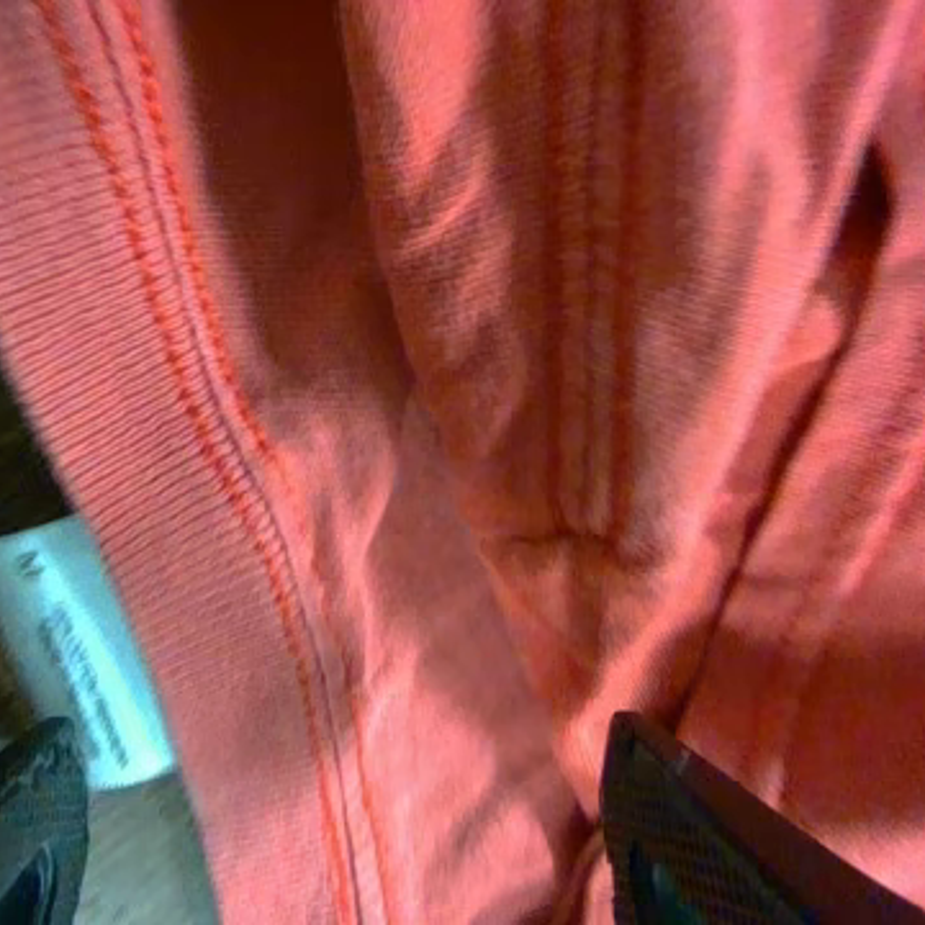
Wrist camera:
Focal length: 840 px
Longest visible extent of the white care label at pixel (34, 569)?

~3.3 centimeters.

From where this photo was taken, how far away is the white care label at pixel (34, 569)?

~9.3 centimeters.

